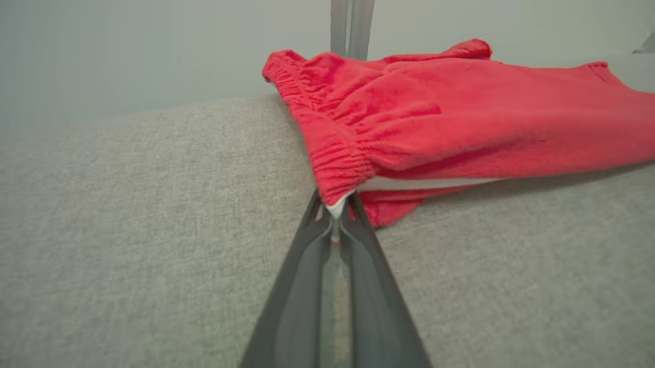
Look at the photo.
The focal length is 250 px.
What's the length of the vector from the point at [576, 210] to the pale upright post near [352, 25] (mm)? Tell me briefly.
Between the point at [576, 210] and the pale upright post near [352, 25], the distance is 457 mm.

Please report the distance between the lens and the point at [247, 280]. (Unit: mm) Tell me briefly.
From the lens, the point at [247, 280] is about 98 mm away.

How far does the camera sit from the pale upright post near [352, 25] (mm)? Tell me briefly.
From the viewpoint of this photo, the pale upright post near [352, 25] is 458 mm away.

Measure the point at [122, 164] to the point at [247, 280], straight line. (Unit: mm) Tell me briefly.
Measured point to point, the point at [122, 164] and the point at [247, 280] are 115 mm apart.

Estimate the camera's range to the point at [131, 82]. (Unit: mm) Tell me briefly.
The distance between the lens and the point at [131, 82] is 426 mm.

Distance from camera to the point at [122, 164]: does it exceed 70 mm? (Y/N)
Y

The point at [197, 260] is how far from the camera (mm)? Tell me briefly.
From the lens, the point at [197, 260] is about 103 mm away.

